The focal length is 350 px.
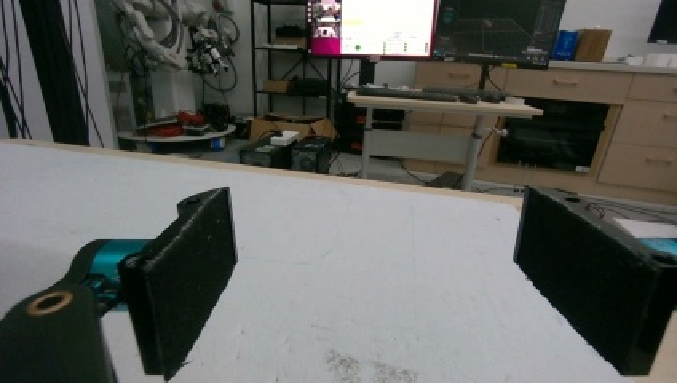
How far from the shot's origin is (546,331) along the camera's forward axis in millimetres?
223

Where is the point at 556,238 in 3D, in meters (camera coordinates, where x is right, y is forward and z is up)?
(0.051, 0.081, -0.011)

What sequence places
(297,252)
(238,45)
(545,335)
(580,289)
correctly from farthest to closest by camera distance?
(238,45) → (297,252) → (545,335) → (580,289)

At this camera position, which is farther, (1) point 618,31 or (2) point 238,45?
(2) point 238,45

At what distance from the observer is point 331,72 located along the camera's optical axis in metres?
3.045

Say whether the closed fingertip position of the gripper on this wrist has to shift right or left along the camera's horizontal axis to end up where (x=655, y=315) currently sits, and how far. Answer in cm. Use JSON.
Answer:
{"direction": "right", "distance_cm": 4.6}

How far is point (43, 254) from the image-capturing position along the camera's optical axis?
27.5cm

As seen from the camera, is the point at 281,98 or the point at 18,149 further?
the point at 281,98

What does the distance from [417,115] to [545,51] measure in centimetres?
100.5

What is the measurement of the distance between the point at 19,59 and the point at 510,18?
1924 mm

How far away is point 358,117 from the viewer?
9.272 ft

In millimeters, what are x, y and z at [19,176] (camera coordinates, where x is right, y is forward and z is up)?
(-396, 429, 18)

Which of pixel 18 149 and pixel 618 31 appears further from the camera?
pixel 618 31

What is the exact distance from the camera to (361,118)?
2.819 meters

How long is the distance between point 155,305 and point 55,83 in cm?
155.3

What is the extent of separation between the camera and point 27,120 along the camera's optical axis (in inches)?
48.42

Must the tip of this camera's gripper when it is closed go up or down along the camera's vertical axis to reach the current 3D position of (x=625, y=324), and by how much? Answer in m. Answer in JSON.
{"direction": "down", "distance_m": 0.018}

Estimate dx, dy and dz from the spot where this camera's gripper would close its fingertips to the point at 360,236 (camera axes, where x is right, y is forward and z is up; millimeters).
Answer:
(12, 217, -37)

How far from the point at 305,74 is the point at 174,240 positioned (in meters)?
3.426

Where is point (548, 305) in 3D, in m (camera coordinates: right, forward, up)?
(0.150, 0.247, -0.082)

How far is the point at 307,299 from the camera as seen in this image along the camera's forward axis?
0.241 m

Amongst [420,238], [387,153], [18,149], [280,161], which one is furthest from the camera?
[387,153]

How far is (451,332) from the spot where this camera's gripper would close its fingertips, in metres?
0.148

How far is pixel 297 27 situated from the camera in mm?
3040

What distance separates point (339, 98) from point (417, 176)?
967mm

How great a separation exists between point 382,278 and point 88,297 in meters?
0.230

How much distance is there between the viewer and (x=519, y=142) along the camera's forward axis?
237.2 cm
